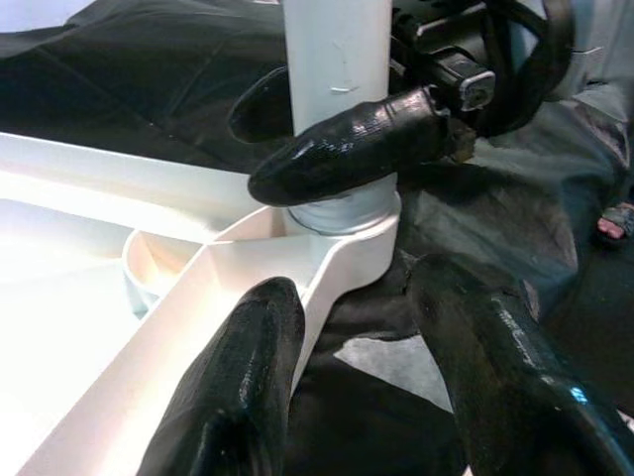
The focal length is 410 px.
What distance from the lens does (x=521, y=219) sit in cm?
21.3

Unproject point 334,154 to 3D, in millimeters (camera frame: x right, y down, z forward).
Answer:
(4, -28, 134)

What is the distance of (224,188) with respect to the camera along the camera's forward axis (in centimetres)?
19.3

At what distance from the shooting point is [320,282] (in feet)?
0.482

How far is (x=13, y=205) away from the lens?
0.682 feet

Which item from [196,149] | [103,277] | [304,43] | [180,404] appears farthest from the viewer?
[196,149]

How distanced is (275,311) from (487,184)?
19.0cm

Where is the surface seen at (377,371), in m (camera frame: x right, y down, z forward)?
(0.023, 0.053, 0.161)

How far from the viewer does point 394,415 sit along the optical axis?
149mm

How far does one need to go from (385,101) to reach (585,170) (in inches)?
6.59

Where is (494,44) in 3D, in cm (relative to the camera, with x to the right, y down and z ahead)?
(6.0, -6.7, 13.8)

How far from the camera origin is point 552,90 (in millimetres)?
143

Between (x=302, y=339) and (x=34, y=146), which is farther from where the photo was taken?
(x=34, y=146)

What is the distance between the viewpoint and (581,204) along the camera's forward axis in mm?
220

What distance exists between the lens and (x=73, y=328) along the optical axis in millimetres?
173

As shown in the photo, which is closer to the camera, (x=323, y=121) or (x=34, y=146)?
(x=323, y=121)

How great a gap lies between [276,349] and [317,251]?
9.8cm

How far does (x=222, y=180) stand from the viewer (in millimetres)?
190

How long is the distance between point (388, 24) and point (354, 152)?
43 mm

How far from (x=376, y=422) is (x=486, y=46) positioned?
13.9 cm

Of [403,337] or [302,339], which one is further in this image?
[403,337]

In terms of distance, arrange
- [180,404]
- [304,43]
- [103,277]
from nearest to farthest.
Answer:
[180,404]
[304,43]
[103,277]

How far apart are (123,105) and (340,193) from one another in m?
0.231
